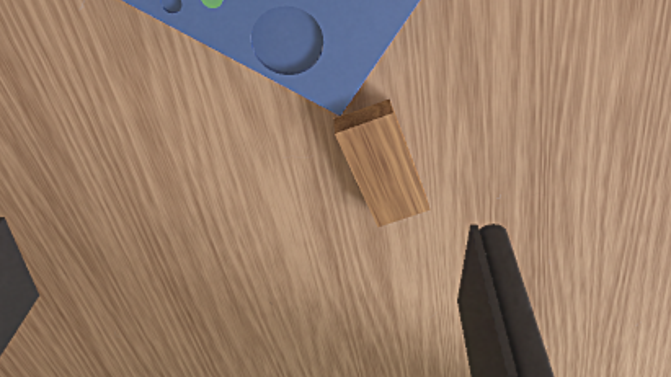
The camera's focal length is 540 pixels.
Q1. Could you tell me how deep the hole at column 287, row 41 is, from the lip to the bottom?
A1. About 4 mm.

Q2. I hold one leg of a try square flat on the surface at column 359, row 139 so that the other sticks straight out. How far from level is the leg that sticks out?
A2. About 90°.

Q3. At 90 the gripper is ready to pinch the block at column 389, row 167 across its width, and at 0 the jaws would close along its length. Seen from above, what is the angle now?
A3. About 69°.

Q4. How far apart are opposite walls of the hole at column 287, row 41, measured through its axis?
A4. About 42 mm.

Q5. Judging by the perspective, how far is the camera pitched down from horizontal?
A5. About 54°.

